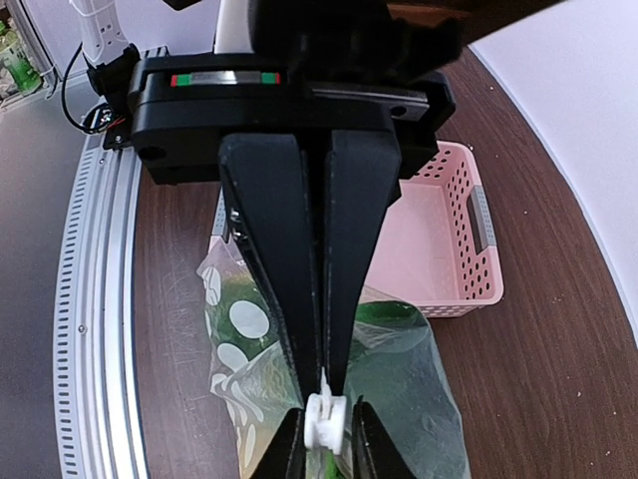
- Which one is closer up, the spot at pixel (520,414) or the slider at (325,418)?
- The slider at (325,418)
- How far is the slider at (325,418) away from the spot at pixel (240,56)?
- Around 3.9 inches
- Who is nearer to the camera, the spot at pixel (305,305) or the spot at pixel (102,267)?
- The spot at pixel (305,305)
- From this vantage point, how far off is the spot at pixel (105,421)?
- Around 11.7 inches
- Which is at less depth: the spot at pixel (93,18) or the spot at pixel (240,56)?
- The spot at pixel (240,56)
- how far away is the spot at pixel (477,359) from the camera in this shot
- Around 14.0 inches
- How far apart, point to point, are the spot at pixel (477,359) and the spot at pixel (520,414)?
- Around 3.8 inches
